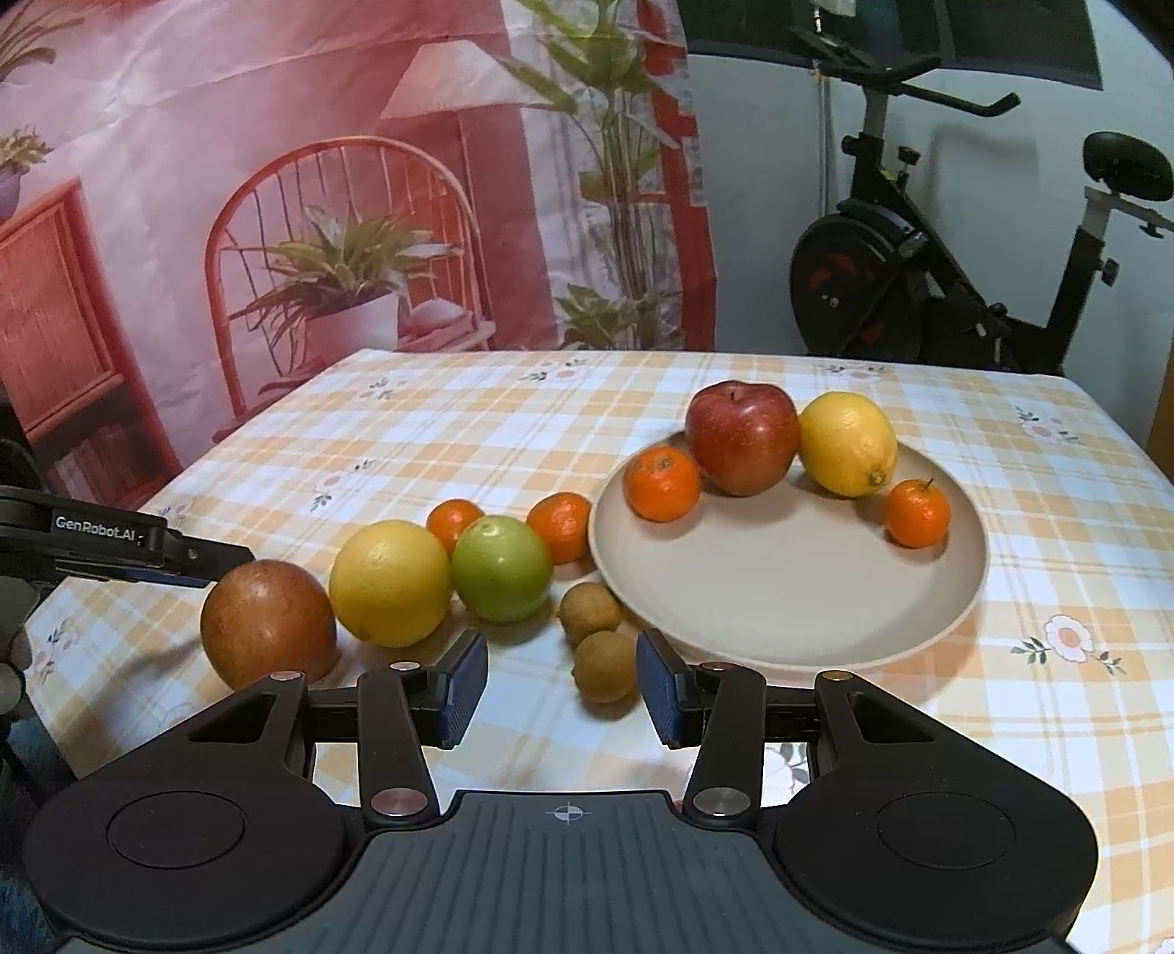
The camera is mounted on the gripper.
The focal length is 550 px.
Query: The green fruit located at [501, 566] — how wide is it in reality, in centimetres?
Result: That'd be about 4.5 centimetres.
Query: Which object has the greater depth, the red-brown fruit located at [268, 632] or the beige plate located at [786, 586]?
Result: The beige plate is the farther one.
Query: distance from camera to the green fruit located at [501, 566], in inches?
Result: I'd estimate 9.0 inches.
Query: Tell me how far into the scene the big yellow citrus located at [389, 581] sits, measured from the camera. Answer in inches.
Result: I'd say 8.7 inches.
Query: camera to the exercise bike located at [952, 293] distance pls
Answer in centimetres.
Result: 74.7 centimetres or so.
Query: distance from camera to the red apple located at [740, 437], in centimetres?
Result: Somewhere near 25.4 centimetres.
